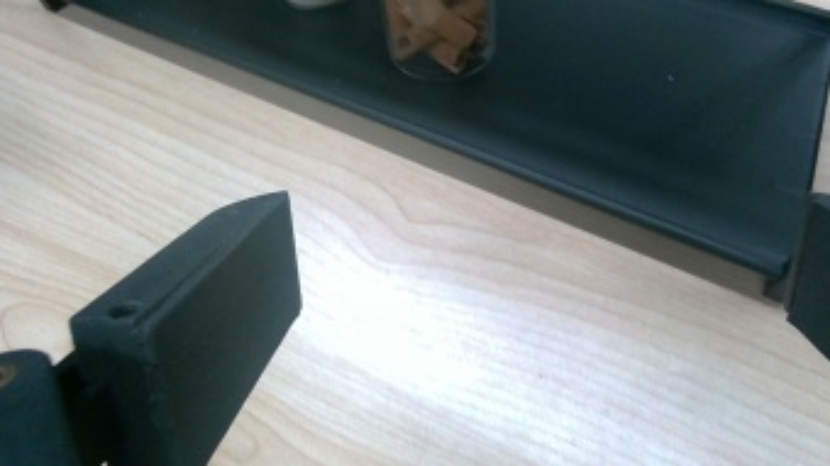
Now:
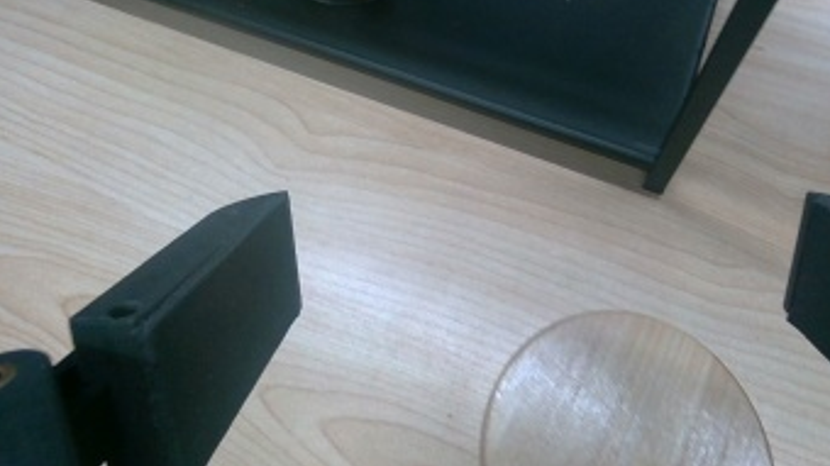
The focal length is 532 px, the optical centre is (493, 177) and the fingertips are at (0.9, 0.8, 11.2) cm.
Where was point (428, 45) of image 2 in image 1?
[528, 127]
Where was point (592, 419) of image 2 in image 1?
out of view
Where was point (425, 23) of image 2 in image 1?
[523, 102]
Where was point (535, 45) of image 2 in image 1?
[639, 129]
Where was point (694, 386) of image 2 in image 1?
out of view
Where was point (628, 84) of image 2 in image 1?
[742, 177]
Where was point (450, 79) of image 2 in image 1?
[553, 167]
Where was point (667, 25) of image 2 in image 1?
[779, 109]
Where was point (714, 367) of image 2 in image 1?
out of view
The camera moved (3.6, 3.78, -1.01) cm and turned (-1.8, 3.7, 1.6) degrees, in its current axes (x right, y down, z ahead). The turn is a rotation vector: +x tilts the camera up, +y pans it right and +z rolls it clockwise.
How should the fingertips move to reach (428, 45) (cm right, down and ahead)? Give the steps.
In image 1: (528, 127)
Lens distortion: small
Without the rotation = (528, 127) rotated by (1.8, -3.7, -1.6) degrees = (492, 110)
Parallax in y = 110 - 45 = 65 px
Pixels from centre = 110 - 177 = -67 px
Depth = (focal length × move down - pixels from centre × move ahead) / parallax = (532 × 3.78 - (-67) × (-1.01)) / 65 = (2010.96 - 67.67) / 65 = 1943.29 / 65 = 29.9 cm
Right of the camera = (x - centre x) × depth / focal length = (428 - 493) × 29.9 / 532 = -3.7 cm
Down from the camera = (y - centre y) × depth / focal length = (45 - 177) × 29.9 / 532 = -7.4 cm
From the fingertips = (right, down, depth) - fingertips = (-3.7, -7.4, 29.9) - (0.9, 0.8, 11.2) = (-4.6, -8.2, 18.7) cm
Is that point where the fingertips would close? no
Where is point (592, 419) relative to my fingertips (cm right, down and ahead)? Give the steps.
In image 1: out of view, so can't triangulate
Depth by eye ≈ 12.5 cm
Right of the camera = (x - centre x) × depth / focal length = (592 - 493) × 12.5 / 532 = 2.3 cm
Down from the camera = (y - centre y) × depth / focal length = (419 - 177) × 12.5 / 532 = 5.7 cm
From the fingertips = (right, down, depth) - fingertips = (2.3, 5.7, 12.5) - (0.9, 0.8, 11.2) = (1.4, 4.9, 1.3) cm
Is that point where the fingertips would close? no
